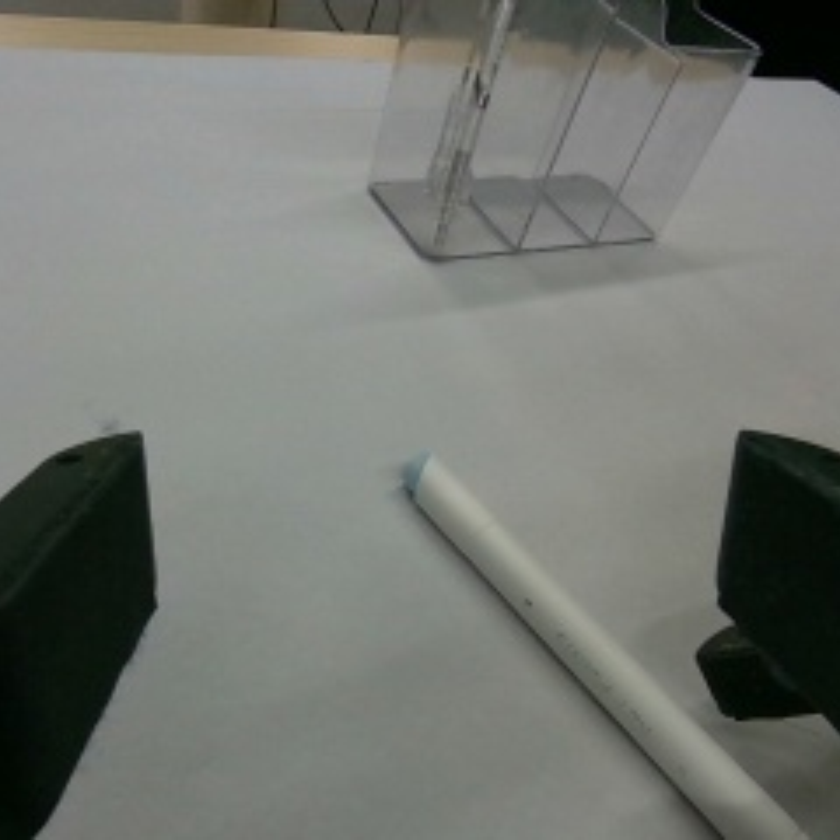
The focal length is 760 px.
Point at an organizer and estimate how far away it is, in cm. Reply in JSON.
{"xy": [561, 96], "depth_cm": 26.0}
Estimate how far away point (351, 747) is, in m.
0.156
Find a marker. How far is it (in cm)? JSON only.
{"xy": [652, 729], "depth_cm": 16.5}
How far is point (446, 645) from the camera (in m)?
0.178
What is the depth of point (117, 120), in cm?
32.0
